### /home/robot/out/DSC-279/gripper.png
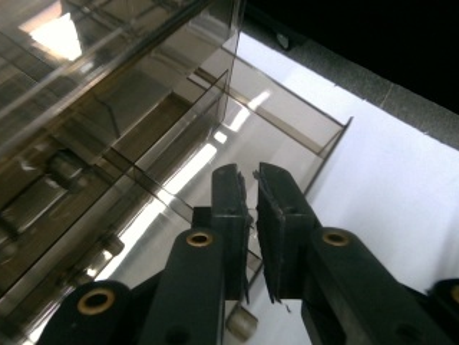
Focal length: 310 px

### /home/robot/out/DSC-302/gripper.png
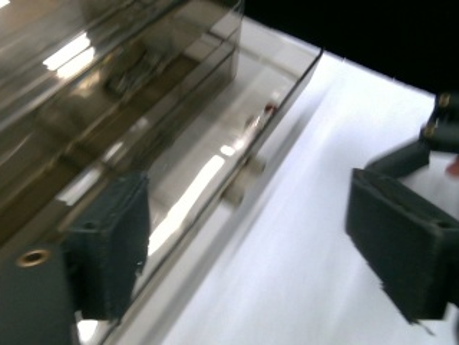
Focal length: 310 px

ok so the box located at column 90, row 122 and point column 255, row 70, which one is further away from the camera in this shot point column 255, row 70
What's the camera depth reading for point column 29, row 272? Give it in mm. 60
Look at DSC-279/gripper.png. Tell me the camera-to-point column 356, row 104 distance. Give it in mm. 240
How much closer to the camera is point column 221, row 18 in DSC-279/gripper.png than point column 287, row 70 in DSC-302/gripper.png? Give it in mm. 167
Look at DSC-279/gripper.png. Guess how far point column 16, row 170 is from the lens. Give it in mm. 78
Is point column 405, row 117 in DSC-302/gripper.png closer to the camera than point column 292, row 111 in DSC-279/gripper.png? No
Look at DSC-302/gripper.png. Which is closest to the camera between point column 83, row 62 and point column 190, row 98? point column 83, row 62
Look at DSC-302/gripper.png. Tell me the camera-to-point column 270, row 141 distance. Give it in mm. 251
